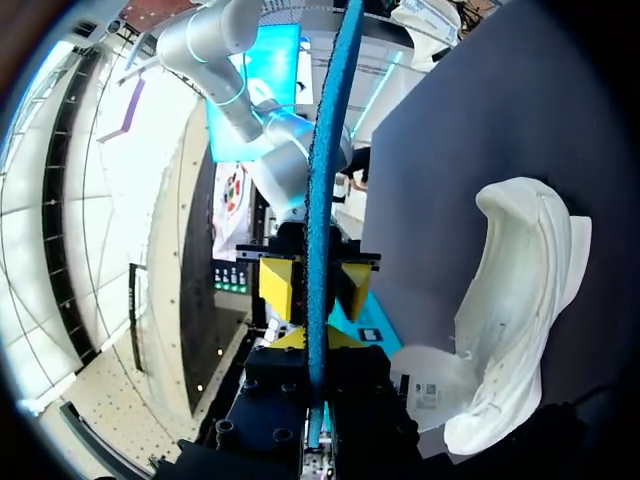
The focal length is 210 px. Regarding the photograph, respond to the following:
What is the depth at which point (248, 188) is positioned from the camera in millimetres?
6143

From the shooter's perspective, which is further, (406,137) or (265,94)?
(265,94)

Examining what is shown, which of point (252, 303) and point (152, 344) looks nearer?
point (152, 344)

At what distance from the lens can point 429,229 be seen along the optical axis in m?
0.379

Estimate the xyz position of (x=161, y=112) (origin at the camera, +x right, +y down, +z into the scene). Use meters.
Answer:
(-3.841, -3.256, 3.335)

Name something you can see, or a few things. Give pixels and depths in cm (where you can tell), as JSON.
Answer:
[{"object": "shoe", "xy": [521, 311]}, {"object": "insole", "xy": [322, 179], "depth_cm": 6.2}]

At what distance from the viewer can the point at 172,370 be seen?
403.9cm

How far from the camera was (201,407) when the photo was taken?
442.7 centimetres

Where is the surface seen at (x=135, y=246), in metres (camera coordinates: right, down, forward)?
(-4.586, 0.035, 3.851)

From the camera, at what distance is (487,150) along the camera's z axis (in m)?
0.202

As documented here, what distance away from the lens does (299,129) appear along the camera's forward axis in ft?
1.120

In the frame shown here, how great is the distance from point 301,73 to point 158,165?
13.439 feet

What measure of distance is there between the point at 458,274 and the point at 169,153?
245.26 inches

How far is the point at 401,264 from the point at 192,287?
6.476m

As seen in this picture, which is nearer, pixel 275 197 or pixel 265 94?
pixel 275 197

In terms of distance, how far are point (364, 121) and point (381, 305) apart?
15.184 feet

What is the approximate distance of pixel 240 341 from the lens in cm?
648.3

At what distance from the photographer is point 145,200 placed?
154.59 inches
